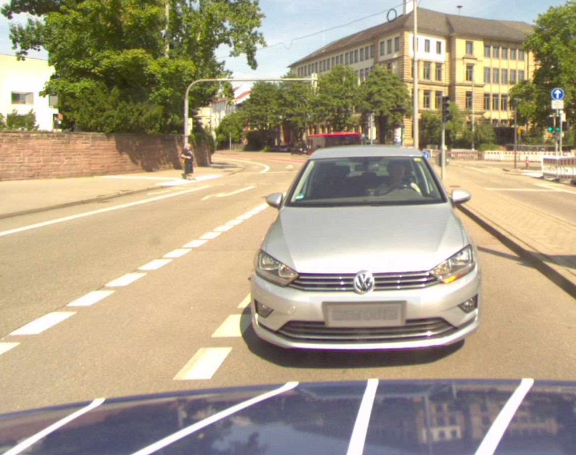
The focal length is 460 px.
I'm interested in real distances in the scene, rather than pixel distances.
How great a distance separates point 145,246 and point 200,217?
3.09 metres

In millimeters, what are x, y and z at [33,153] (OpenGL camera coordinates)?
(-11395, 3638, -23558)

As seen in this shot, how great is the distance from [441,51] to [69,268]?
7131 cm

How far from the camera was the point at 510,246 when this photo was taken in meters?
6.45

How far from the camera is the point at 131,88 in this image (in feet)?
91.4

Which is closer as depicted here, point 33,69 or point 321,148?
point 321,148

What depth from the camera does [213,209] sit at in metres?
13.3

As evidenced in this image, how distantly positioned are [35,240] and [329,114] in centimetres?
6994

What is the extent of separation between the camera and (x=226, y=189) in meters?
19.7

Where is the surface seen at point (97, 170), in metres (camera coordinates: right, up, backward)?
(-9.64, 3.21, -26.30)

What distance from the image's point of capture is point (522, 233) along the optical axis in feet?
24.0

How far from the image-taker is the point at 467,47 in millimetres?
68994

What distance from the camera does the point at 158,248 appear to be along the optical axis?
872cm

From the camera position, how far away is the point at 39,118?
254 feet

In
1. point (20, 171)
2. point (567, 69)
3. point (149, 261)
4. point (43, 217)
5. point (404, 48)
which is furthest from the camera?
point (404, 48)

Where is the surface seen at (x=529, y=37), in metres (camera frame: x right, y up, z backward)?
(33.68, 26.00, -55.39)

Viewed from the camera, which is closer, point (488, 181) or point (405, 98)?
point (488, 181)

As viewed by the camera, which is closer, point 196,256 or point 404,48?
point 196,256

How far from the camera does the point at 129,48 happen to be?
27.3m

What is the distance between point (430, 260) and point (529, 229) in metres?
5.37

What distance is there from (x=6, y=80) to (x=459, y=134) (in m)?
67.7

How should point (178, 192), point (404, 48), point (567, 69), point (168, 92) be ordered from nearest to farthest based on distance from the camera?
1. point (178, 192)
2. point (168, 92)
3. point (567, 69)
4. point (404, 48)

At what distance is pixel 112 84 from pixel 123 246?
23.1 metres
